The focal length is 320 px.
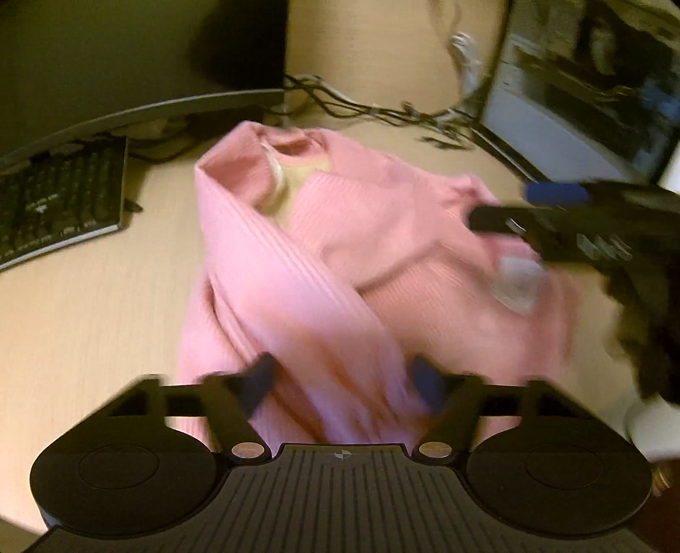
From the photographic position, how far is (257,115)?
391 mm

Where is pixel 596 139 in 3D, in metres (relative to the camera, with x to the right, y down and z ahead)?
(0.332, -0.190, 0.280)

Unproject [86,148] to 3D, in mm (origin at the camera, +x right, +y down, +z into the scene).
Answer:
(-293, -157, 249)

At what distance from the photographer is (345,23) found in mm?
361

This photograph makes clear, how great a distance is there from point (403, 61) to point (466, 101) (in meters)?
0.141

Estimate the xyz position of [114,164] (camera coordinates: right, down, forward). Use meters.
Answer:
(-0.246, -0.130, 0.259)

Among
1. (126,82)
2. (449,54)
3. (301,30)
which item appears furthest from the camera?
(449,54)

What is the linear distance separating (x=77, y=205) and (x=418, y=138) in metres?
0.482

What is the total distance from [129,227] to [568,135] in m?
0.553

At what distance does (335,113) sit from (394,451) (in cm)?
50.0

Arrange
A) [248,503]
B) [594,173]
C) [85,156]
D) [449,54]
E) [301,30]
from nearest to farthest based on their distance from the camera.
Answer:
[248,503], [85,156], [594,173], [301,30], [449,54]

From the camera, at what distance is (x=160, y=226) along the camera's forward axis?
0.272 meters

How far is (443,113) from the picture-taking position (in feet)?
1.605

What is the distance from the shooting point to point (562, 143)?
0.333 m

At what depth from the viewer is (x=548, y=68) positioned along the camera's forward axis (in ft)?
1.018

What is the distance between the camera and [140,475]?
45 mm

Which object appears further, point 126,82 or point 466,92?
point 466,92

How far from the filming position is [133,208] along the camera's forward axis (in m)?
0.282

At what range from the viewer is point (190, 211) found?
0.291 metres

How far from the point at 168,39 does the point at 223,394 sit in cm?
29.0

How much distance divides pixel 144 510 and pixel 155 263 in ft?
0.815

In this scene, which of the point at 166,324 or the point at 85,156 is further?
the point at 85,156

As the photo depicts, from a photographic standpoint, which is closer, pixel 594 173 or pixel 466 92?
pixel 594 173
